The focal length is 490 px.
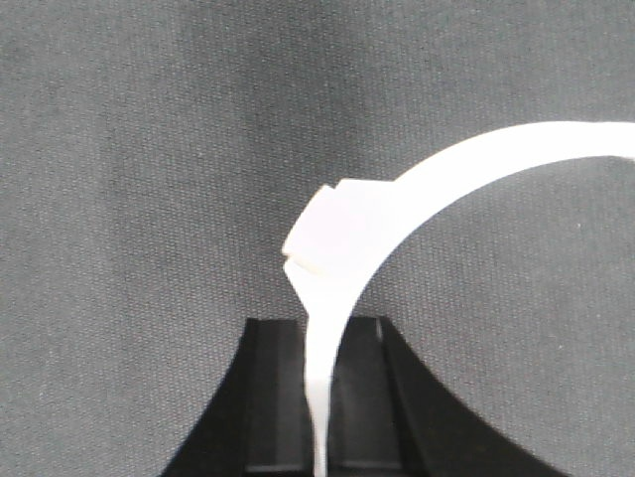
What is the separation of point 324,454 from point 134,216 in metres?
0.17

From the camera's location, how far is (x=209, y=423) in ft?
0.27

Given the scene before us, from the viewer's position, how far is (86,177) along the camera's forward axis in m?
0.23

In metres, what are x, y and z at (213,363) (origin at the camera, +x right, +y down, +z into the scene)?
(-0.048, 0.066, 0.229)

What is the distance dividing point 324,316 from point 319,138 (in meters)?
0.13

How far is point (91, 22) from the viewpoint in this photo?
228 mm

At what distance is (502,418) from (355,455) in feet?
0.55

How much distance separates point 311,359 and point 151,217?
0.499 ft

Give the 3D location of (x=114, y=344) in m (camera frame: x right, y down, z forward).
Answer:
(-0.095, 0.058, 0.233)

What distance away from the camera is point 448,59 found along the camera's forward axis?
0.714ft

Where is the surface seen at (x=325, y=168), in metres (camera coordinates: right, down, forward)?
(0.004, -0.024, 0.223)

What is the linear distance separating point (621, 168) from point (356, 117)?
117 millimetres

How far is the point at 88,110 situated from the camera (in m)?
0.23

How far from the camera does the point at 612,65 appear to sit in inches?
8.42

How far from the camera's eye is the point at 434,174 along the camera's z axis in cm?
11.8

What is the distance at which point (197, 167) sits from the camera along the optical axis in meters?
0.23

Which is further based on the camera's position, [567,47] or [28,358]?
[28,358]

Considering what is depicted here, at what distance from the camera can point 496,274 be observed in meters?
0.22

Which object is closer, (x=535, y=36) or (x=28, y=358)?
(x=535, y=36)

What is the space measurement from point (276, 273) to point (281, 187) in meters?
0.04
